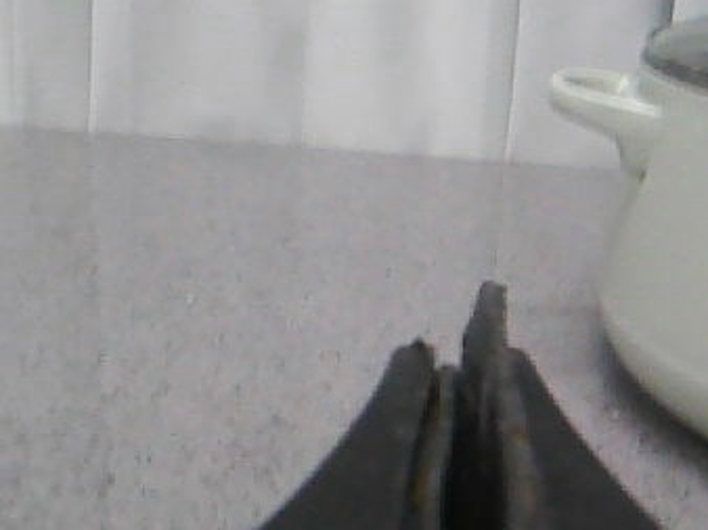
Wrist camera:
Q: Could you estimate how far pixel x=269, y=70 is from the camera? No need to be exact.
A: Roughly 78 cm from the viewpoint.
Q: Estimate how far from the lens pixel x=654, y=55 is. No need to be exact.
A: It's 37 cm away.
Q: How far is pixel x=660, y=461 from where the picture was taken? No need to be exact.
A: I'd say 37 cm.
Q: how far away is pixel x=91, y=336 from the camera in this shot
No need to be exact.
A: 46 cm, roughly.
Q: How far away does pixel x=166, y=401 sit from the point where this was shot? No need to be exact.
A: Maybe 40 cm.
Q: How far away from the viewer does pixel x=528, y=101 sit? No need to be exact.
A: Looks like 77 cm.
